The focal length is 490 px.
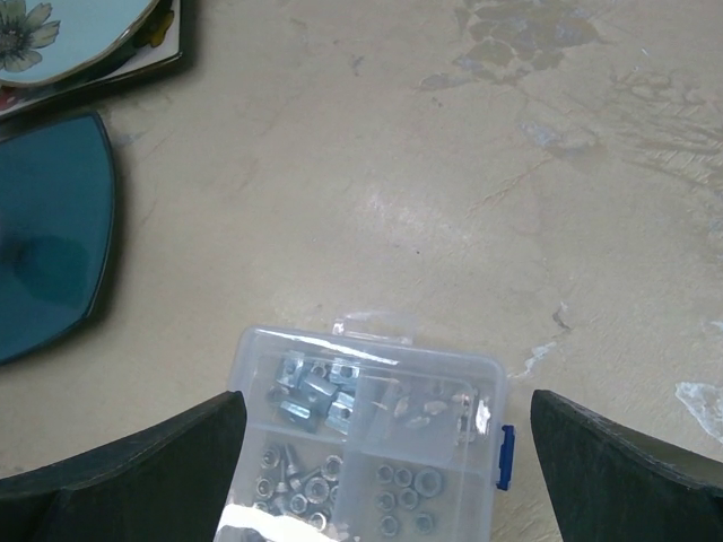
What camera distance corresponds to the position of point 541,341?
250 millimetres

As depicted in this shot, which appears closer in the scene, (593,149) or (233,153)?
(593,149)

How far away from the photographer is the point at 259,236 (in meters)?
0.326

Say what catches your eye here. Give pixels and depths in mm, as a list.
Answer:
- pale green round flowered plate (51, 34): 442 mm
- white floral square plate (136, 68): 388 mm

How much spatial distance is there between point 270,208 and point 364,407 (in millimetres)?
149

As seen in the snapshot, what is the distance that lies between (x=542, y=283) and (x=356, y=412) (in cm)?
12.1

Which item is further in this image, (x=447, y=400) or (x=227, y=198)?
(x=227, y=198)

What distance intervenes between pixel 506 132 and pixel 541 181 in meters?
0.040

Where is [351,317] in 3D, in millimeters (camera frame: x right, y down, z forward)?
(-5, 27, 287)

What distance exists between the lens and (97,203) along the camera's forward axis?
1.145 feet

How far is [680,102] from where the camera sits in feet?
0.883

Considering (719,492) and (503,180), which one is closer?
(719,492)

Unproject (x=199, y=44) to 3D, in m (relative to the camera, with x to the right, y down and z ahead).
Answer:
(-0.131, -0.184, 0.407)

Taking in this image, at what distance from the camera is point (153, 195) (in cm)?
36.6

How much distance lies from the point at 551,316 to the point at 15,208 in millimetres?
386

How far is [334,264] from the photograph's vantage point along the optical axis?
0.302 meters

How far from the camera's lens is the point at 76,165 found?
0.370 m

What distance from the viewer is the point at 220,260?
1.078 feet
